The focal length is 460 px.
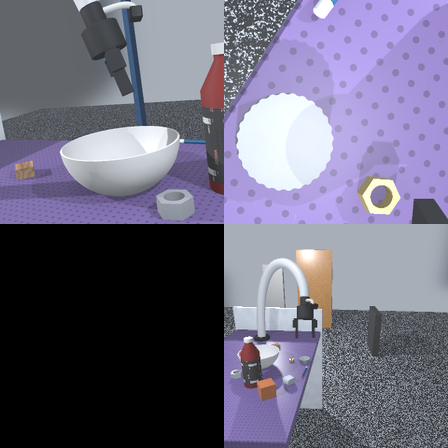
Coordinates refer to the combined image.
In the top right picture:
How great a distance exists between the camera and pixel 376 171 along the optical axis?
0.884 feet

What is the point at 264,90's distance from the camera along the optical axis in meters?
0.25

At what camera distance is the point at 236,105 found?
0.816 ft

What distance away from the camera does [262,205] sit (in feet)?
0.83

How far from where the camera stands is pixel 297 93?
0.26 m

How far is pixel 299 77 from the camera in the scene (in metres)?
0.26

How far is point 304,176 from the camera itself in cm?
24.4
